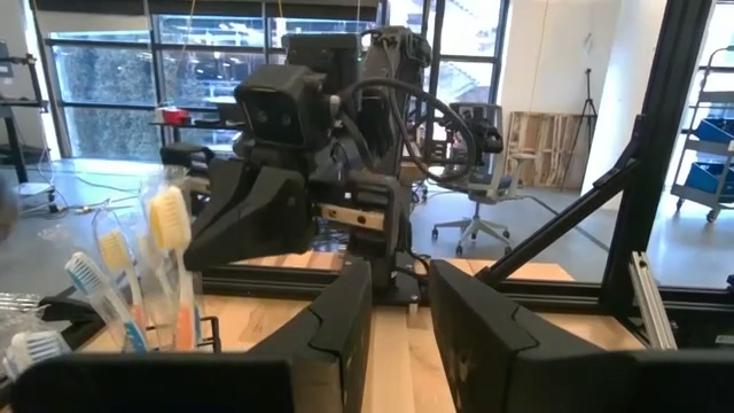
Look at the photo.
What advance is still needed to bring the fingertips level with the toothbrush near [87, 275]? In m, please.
Looks like 0.131 m.

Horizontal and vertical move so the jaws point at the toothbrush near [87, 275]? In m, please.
0.210 m to the left and 0.077 m down to line up with the toothbrush near [87, 275].

